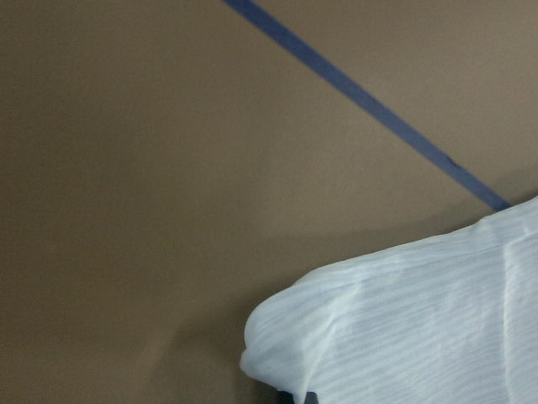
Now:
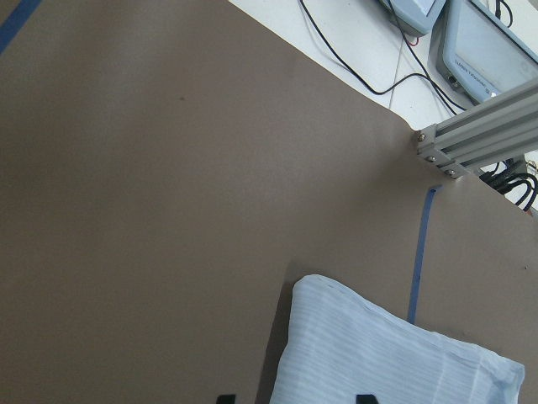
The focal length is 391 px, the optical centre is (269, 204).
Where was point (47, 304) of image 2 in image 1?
out of view
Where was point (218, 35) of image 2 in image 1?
out of view
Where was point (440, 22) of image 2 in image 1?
out of view
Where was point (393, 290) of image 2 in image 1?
out of view
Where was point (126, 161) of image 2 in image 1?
out of view
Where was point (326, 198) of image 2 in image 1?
out of view
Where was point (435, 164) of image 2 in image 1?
out of view
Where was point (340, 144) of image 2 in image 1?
out of view
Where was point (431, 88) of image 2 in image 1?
out of view
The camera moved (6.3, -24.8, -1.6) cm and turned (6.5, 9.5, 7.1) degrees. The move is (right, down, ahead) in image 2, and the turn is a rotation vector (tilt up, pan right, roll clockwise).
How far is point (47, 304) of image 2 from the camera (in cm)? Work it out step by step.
Same point in image 1: out of view, so can't triangulate
Depth by eye ≈ 23.5 cm
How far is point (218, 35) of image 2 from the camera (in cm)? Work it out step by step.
Same point in image 1: out of view, so can't triangulate
Depth by eye ≈ 34.3 cm
